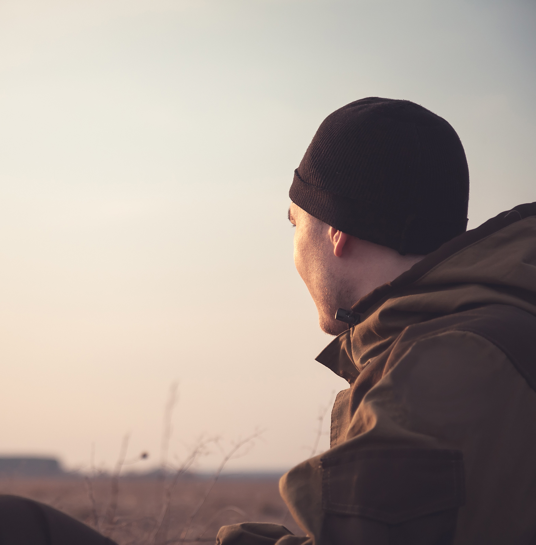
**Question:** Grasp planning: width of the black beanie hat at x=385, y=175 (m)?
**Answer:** Around 0.22 m, I'd say.

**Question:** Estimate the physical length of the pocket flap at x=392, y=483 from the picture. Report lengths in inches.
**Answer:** It measures roughly 5 in.

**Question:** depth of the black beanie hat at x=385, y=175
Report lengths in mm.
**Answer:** Roughly 1057 mm from the viewpoint.

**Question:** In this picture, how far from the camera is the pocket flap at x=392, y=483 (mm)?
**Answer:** It's about 785 mm away.

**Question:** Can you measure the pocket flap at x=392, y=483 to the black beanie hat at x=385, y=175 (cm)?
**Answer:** The distance is about 43 cm.

